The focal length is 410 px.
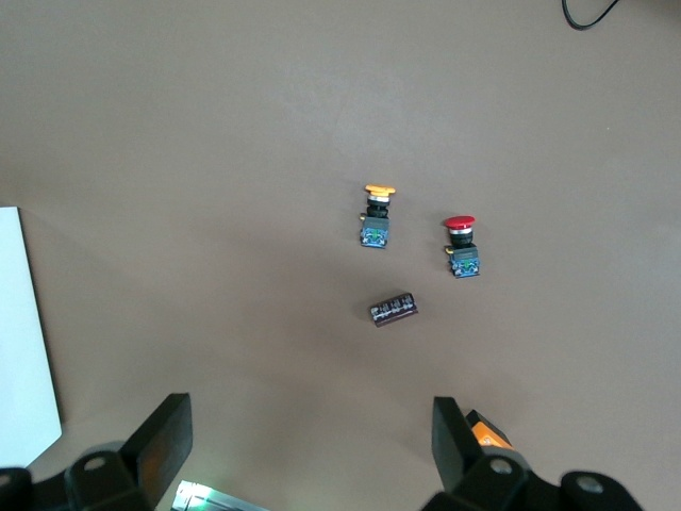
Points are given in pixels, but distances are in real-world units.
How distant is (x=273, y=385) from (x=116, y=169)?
14.83 inches

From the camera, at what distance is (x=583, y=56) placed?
518 millimetres

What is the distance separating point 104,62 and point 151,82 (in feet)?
0.212

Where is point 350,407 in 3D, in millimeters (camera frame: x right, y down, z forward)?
(11, 225, 617)

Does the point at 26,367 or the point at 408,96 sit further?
the point at 26,367

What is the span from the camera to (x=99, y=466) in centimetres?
10.3

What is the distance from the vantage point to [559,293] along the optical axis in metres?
0.578

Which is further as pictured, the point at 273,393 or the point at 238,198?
the point at 273,393

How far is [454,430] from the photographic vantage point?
0.123 meters

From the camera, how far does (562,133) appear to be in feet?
1.760

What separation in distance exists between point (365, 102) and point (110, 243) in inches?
15.86

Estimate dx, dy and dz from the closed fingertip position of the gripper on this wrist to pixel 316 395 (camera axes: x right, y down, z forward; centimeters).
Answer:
(-2.9, 14.7, 45.1)

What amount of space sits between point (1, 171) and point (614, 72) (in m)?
0.825

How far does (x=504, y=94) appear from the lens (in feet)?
1.734

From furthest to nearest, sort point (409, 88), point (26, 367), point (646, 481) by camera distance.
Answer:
point (646, 481) → point (26, 367) → point (409, 88)

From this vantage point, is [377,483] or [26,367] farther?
[377,483]

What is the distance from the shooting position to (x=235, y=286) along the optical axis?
58.5cm

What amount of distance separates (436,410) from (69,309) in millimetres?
629

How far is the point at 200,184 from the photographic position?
0.558m

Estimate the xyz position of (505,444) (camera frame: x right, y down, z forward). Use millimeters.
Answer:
(237, 273, 595)

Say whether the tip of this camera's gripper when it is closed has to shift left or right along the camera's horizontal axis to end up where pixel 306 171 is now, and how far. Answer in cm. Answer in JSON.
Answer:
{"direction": "left", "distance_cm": 3.8}

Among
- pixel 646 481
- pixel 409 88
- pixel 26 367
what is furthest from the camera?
pixel 646 481

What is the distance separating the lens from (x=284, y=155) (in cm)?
54.9

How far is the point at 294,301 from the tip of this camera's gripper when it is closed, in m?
0.427

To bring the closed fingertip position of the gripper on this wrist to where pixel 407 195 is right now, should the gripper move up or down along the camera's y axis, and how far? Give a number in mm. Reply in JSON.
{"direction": "up", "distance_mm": 143}

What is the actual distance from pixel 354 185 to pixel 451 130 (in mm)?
146

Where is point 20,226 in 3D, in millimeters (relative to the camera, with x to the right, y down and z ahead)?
(-453, -44, 573)
